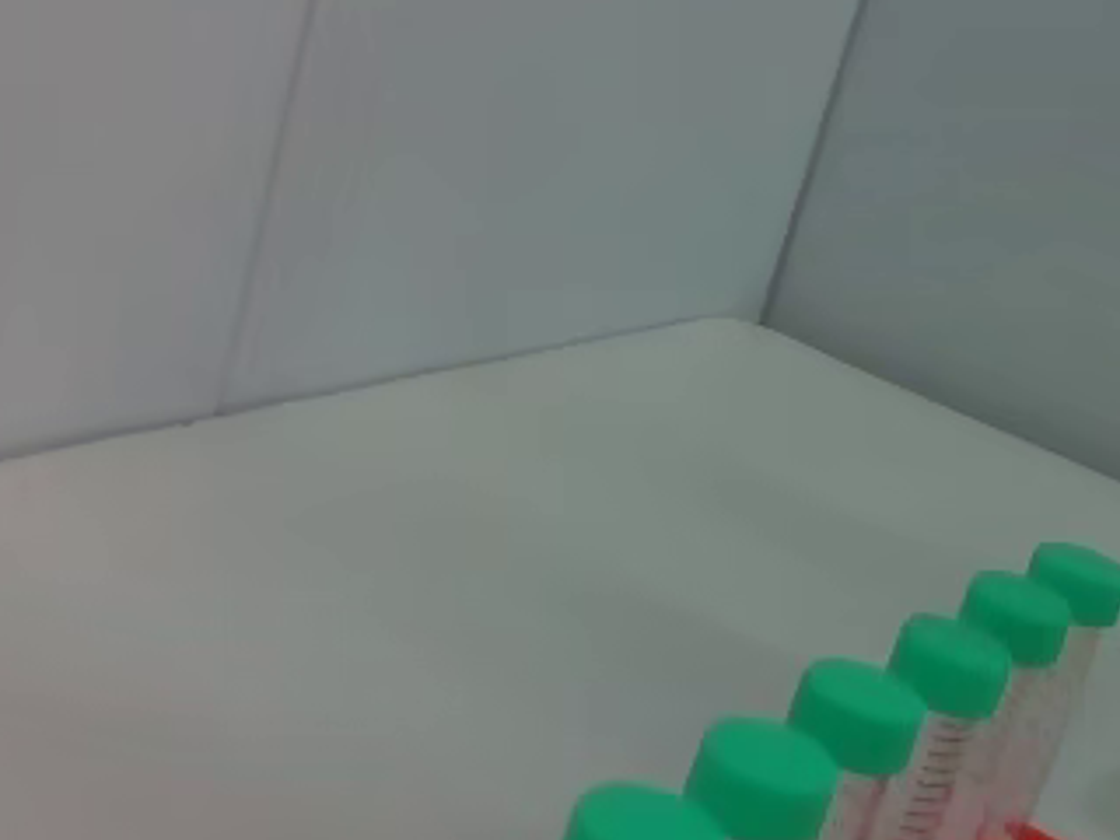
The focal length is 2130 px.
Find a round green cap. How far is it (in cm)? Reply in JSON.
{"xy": [761, 775], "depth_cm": 29.9}
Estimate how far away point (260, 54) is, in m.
0.622
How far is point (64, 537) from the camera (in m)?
0.563
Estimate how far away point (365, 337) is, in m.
0.734
